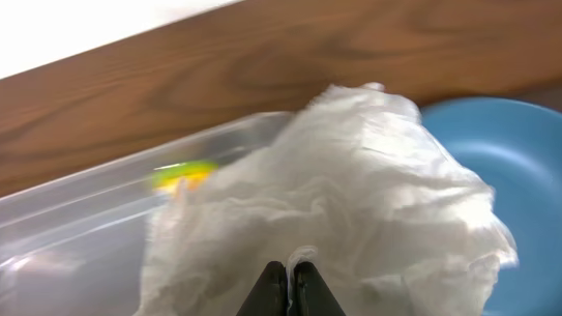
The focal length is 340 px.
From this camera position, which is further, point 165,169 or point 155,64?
point 155,64

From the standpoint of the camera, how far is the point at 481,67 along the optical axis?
12.73 inches

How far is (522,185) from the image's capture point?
27.5 centimetres

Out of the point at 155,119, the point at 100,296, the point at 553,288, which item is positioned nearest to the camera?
the point at 553,288

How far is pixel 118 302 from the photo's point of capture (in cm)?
29.8

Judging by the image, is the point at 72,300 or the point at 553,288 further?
the point at 72,300

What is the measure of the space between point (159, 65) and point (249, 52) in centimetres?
10.4

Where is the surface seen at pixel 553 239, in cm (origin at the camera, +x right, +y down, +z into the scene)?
(21.7, 6.5, 26.0)

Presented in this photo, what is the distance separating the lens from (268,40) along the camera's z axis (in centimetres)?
37.0

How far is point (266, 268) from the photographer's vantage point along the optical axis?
0.085m

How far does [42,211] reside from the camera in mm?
338

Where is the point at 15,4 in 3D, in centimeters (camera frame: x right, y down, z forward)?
(-26.5, -15.3, 33.8)

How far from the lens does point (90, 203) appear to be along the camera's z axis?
13.10 inches

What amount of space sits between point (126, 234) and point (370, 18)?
33.2 cm

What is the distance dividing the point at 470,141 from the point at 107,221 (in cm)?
33.9

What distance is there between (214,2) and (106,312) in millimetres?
338

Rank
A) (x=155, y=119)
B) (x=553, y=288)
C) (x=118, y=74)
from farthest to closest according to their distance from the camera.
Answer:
(x=118, y=74), (x=155, y=119), (x=553, y=288)

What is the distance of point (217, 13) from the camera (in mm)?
394

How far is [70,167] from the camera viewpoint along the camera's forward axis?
0.354m

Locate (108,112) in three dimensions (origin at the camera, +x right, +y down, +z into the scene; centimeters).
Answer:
(-19.0, -5.0, 37.1)

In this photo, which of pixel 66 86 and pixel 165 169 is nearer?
pixel 165 169

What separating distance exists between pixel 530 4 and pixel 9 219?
0.574 meters

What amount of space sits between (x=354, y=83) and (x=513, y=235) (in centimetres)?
19.3
